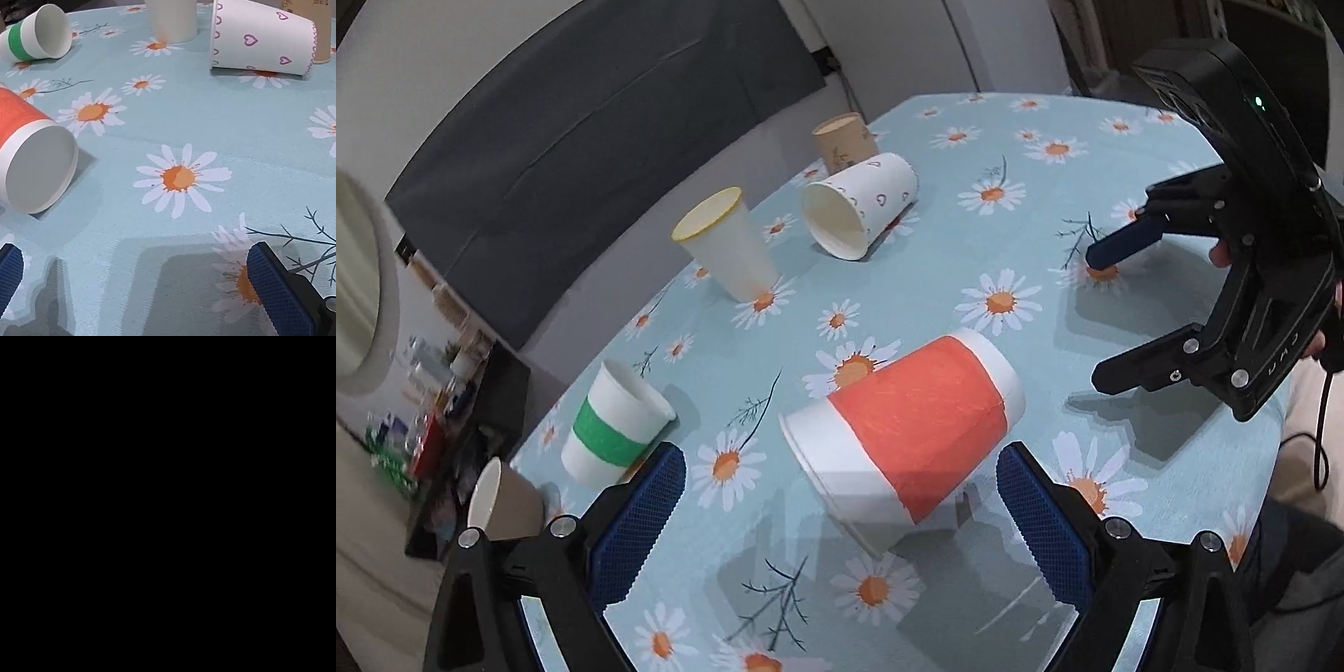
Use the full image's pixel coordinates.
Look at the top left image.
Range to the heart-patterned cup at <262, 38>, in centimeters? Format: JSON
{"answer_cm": 19.9}
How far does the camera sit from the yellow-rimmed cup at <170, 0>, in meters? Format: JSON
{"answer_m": 0.264}
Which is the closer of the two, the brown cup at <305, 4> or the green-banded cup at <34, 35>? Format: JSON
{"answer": "brown cup"}
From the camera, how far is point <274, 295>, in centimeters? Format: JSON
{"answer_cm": 8.8}
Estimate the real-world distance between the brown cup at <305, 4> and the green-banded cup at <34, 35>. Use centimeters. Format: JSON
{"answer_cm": 29.5}
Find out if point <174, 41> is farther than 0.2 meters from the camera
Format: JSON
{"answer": true}
